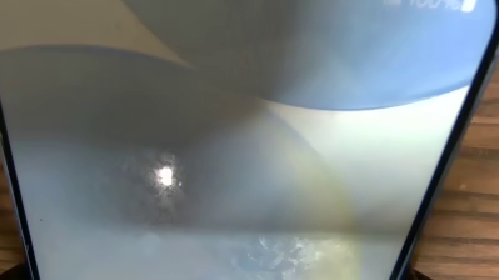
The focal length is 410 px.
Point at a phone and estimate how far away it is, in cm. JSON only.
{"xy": [234, 78], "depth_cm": 6.1}
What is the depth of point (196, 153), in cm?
6.8
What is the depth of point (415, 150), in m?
0.068
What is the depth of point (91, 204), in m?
0.075
